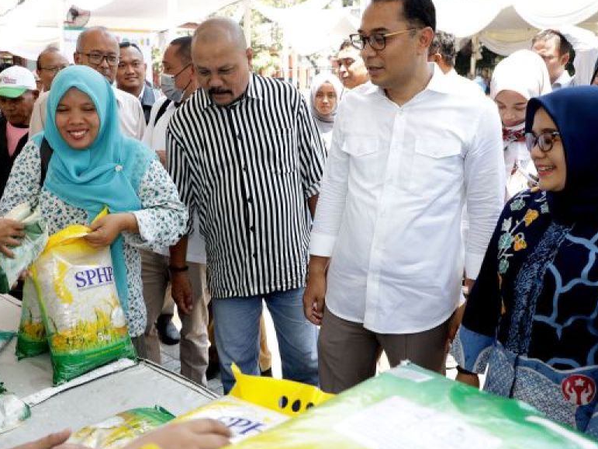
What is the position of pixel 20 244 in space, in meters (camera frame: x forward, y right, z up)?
(1.62, -0.74, -0.05)

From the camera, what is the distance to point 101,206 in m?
2.15

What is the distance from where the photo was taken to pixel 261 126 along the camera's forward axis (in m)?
2.64

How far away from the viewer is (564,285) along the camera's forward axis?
5.36ft

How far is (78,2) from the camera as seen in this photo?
21.2ft

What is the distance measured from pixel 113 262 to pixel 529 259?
4.07ft

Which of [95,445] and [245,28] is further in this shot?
[245,28]

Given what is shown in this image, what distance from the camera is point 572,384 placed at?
164 centimetres

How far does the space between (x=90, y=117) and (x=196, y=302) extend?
1.47m

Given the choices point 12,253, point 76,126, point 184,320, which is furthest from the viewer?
point 184,320

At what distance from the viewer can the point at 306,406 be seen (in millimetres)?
1223

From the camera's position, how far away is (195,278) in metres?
3.46

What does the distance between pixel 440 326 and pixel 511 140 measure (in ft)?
5.84

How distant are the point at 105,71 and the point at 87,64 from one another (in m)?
0.12

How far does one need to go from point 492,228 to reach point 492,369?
1.90 ft

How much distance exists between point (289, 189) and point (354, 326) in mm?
672

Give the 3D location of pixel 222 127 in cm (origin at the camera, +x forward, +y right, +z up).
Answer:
(261, -32, 40)

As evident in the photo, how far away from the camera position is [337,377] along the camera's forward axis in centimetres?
245

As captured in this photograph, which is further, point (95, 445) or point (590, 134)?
point (590, 134)

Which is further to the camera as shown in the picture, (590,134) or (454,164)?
(454,164)

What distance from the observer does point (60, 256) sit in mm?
1749

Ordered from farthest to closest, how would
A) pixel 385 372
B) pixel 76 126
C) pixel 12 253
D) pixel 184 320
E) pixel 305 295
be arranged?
pixel 184 320 > pixel 305 295 > pixel 76 126 > pixel 12 253 > pixel 385 372

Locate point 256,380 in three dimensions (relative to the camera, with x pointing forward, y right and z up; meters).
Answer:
(1.25, -0.08, -0.30)
